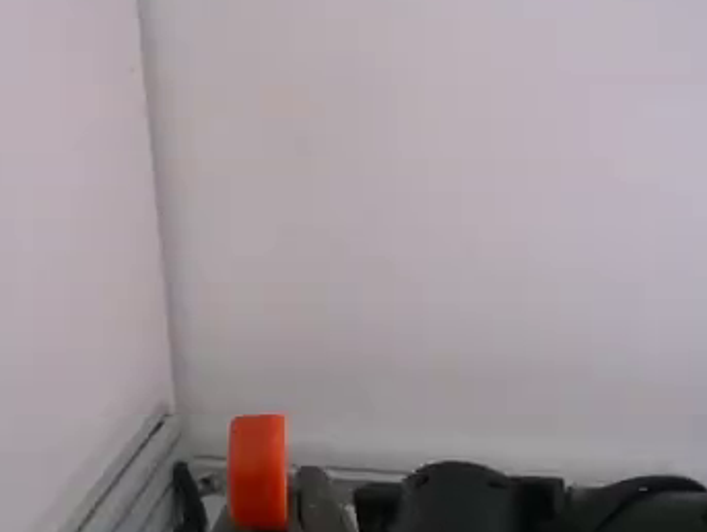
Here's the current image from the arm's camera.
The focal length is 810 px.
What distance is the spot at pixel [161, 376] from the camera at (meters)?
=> The camera is 0.997 meters from the spot at pixel [161, 376].
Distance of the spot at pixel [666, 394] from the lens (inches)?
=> 38.3 inches.
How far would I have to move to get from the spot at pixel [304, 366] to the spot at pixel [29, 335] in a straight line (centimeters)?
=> It comes to 41.0 centimeters.
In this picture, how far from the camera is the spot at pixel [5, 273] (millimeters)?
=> About 644 millimeters from the camera.
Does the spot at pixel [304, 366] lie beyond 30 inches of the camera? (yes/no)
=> Yes.
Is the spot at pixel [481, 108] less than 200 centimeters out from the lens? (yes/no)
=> Yes.
